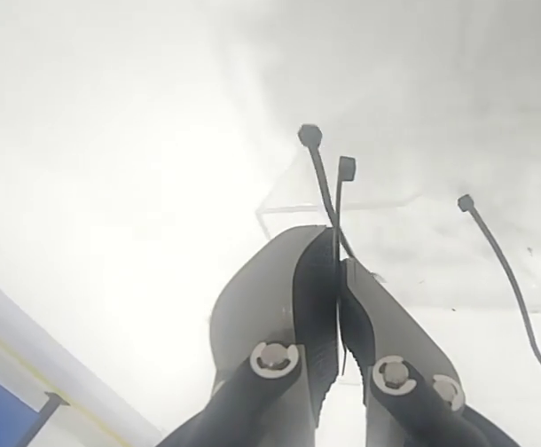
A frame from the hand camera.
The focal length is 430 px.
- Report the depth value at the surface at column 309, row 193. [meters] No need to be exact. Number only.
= 0.17
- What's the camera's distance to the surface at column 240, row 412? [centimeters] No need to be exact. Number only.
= 8
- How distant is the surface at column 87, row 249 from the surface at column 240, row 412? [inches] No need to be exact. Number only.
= 9
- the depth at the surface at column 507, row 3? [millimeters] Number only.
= 109
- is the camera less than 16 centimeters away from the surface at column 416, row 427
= yes
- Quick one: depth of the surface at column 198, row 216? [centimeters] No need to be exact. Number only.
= 21
